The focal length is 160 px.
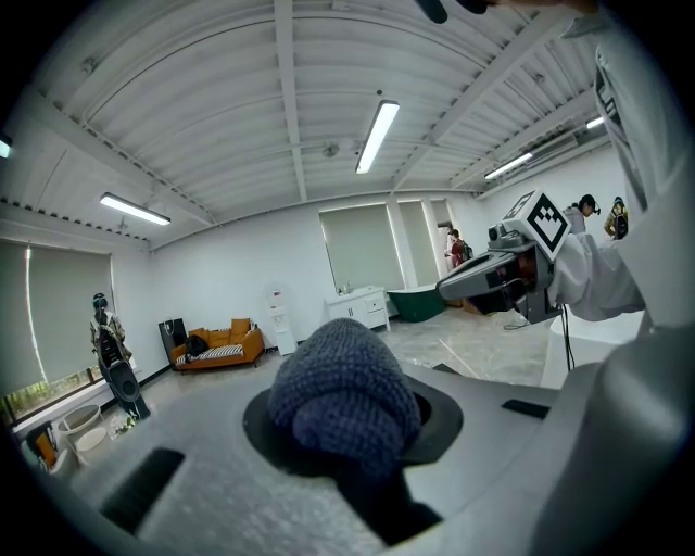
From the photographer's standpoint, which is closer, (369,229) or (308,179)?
(308,179)

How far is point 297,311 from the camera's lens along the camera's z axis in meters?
3.03

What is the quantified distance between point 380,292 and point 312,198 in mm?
2166

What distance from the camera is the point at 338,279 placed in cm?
326.0

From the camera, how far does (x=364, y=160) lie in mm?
1889

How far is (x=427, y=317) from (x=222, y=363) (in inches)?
146.60

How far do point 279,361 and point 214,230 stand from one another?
2.85m

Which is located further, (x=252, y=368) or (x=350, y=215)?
(x=350, y=215)

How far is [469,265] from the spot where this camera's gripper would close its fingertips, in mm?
209

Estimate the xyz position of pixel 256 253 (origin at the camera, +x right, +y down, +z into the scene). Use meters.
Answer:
(-1.735, -0.463, 2.920)

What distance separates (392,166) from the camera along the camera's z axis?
262.4 cm

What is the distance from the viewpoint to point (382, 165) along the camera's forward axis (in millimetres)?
2561

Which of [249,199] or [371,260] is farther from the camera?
[371,260]

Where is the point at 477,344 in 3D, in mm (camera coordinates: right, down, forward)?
(1581, 818, 1591)

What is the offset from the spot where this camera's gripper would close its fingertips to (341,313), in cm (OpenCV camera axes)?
(-9.3, 54.6, 257.7)

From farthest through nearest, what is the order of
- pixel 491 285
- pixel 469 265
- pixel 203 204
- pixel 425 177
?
pixel 425 177, pixel 203 204, pixel 469 265, pixel 491 285

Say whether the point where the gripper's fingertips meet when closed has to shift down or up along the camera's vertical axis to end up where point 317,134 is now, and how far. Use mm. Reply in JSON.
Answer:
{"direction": "up", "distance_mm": 1785}

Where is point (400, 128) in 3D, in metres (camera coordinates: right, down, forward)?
(0.715, -1.992, 1.680)

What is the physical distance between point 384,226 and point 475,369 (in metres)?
3.07

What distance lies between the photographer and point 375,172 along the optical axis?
2.74 metres

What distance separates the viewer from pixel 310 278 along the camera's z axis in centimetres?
310.6

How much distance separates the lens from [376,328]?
3044 mm

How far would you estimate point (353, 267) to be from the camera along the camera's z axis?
3.33 meters

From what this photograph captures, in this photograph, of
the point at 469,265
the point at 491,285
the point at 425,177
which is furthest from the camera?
the point at 425,177

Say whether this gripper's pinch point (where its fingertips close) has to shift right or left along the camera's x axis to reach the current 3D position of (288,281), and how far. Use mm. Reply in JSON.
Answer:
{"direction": "left", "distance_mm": 1120}

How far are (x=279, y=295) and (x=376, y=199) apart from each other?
2.85 meters

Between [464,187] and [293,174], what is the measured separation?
4.27 metres
